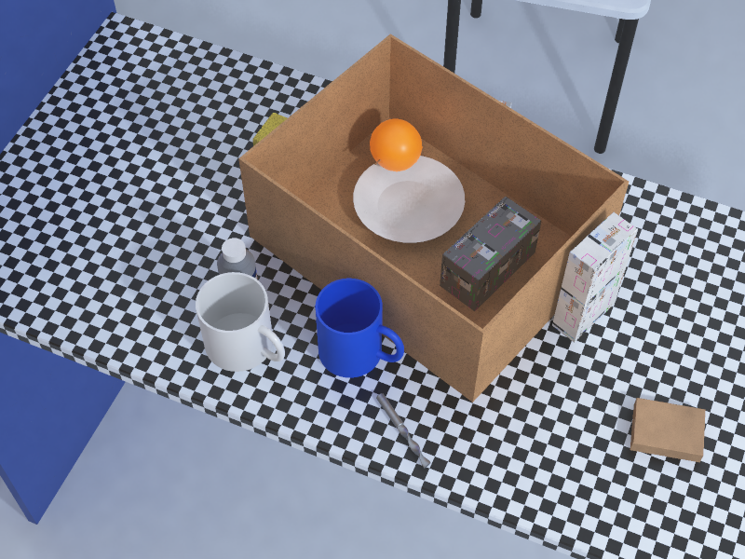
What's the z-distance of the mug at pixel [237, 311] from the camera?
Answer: 5.2 ft
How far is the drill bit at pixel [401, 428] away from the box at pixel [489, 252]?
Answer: 0.8 ft
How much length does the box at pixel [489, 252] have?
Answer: 0.5 ft
